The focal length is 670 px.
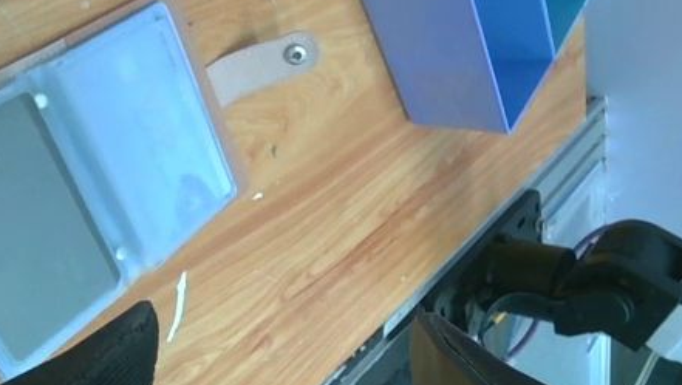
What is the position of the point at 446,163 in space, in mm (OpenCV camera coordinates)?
(77, -21, 505)

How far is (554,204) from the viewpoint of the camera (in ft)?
2.275

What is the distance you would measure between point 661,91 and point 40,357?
0.690 meters

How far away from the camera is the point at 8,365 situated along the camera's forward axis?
0.234 meters

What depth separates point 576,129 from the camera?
0.716 metres

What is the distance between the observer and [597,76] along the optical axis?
30.33 inches

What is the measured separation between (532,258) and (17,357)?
15.97 inches

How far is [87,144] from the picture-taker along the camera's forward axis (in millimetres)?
252

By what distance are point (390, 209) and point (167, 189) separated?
199 mm

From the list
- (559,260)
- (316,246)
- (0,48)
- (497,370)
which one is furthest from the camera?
(559,260)

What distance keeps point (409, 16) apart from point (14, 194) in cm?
24.1

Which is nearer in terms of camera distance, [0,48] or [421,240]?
[0,48]

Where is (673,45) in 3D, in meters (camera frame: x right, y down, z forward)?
(0.334, -0.147, 0.707)

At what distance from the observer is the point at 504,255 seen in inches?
21.82

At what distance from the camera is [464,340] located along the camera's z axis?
0.379 ft

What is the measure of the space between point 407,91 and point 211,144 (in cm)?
16.8

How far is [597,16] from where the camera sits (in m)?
0.736

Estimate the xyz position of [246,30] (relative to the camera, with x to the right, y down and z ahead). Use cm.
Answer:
(-4.7, -7.9, 32.7)

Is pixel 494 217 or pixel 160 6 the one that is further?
pixel 494 217

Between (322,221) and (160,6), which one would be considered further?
(322,221)

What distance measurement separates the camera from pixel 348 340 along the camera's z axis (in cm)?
43.0

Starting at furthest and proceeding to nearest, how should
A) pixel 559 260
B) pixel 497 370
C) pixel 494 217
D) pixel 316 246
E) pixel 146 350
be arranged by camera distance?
pixel 494 217 → pixel 559 260 → pixel 316 246 → pixel 146 350 → pixel 497 370

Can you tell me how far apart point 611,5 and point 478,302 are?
0.374m
